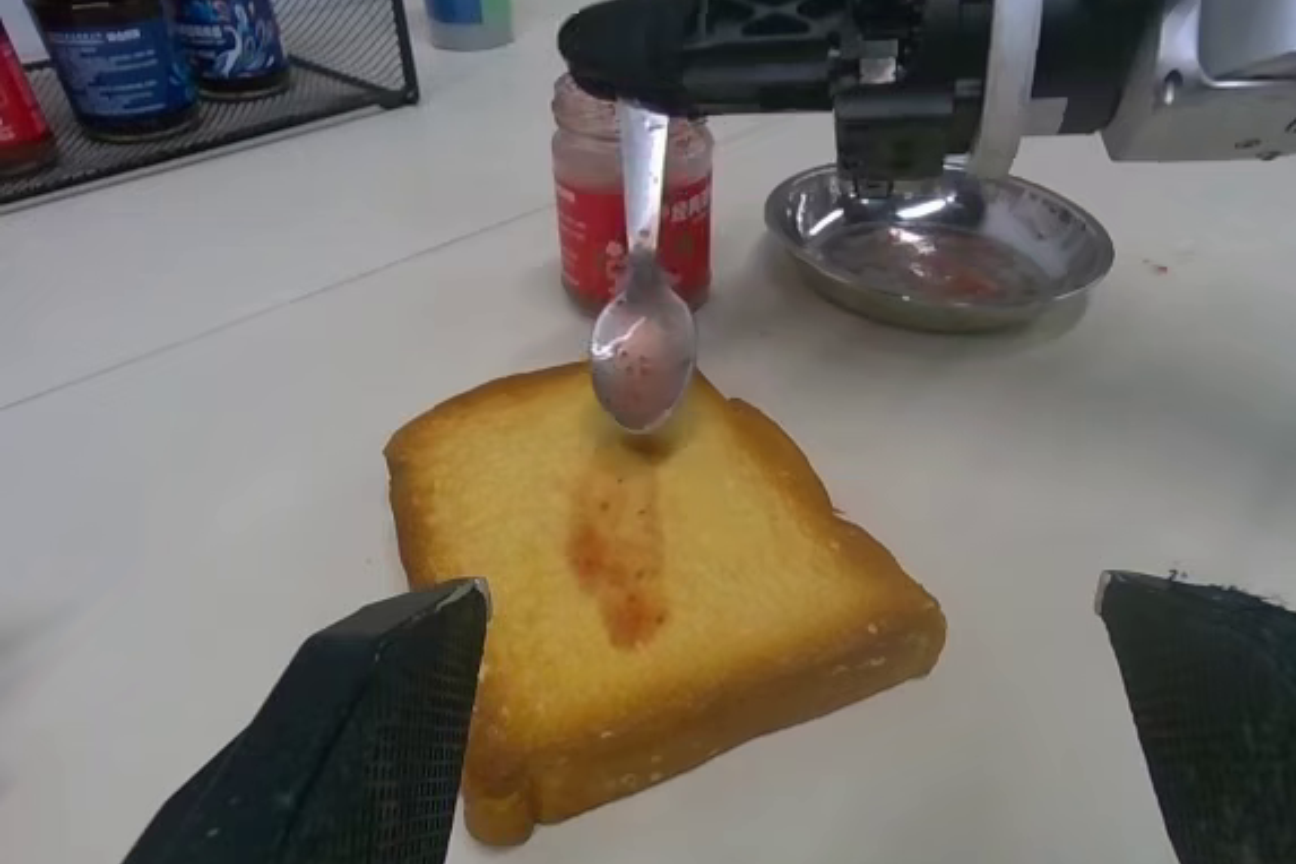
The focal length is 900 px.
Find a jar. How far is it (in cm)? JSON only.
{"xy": [123, 73], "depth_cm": 44.9}
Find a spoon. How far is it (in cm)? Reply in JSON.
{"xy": [645, 338], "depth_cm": 24.0}
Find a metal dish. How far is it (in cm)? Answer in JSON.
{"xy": [962, 254], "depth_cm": 38.6}
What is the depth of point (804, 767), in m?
0.213
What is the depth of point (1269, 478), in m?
0.296
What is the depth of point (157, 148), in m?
0.439
